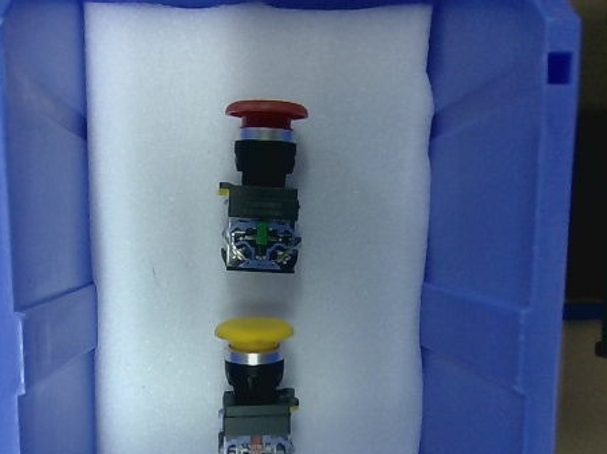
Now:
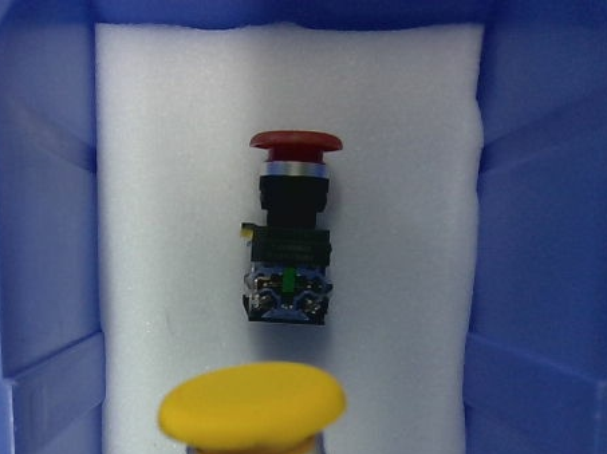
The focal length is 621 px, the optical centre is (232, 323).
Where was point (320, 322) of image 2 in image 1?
[291, 270]
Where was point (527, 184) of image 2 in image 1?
[468, 146]
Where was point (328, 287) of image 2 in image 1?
[297, 240]
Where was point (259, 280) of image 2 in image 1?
[235, 234]
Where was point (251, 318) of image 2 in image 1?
[229, 268]
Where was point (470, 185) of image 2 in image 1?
[423, 150]
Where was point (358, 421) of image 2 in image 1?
[325, 363]
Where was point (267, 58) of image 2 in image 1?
[241, 34]
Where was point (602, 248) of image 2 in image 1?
[523, 196]
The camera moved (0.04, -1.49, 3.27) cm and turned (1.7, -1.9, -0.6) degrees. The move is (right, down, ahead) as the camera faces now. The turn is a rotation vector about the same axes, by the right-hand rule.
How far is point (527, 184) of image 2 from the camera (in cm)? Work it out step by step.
Match in image 1: (468, 146)
Lens distortion: small
Without the rotation = (468, 146) rotated by (-1.7, 1.9, 0.6) degrees = (492, 166)
Parallax in x = 492 - 527 = -35 px
Pixels from centre = 492 - 232 = 260 px
Depth = (focal length * move right - pixels from centre * move ahead) / parallax = (621 * 0.04 - 260 * 3.27) / (-35) = (24.84 - 850.2) / (-35) = -825.36 / (-35) = 23.6 cm
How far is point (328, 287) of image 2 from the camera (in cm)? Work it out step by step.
Match in image 1: (297, 240)
Lens distortion: small
Without the rotation = (297, 240) rotated by (-1.7, 1.9, 0.6) degrees = (318, 259)
Parallax in y = 259 - 287 = -28 px
Pixels from centre = 259 - 323 = -64 px
Depth = (focal length * move down - pixels from centre * move ahead) / parallax = (621 * (-1.49) - (-64) * 3.27) / (-28) = (-925.29 - (-209.28)) / (-28) = -716.01 / (-28) = 25.6 cm
